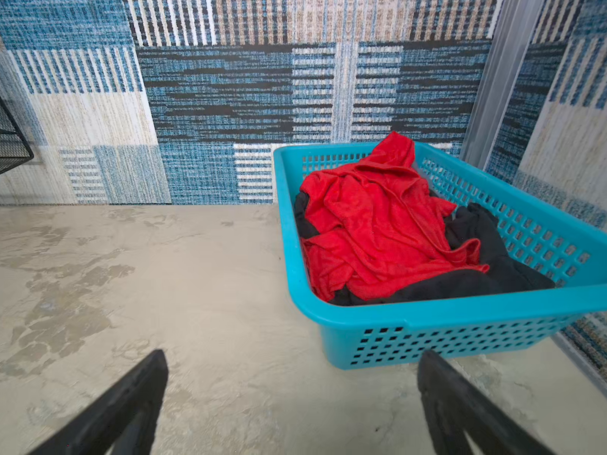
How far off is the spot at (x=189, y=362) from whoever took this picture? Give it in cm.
23.1 cm
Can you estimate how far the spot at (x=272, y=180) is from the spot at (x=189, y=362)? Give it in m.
0.336 m
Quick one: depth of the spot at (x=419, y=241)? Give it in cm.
26.9 cm
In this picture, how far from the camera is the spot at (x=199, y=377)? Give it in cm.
21.9 cm
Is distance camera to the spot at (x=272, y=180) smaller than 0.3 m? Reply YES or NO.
NO
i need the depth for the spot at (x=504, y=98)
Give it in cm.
39.7 cm
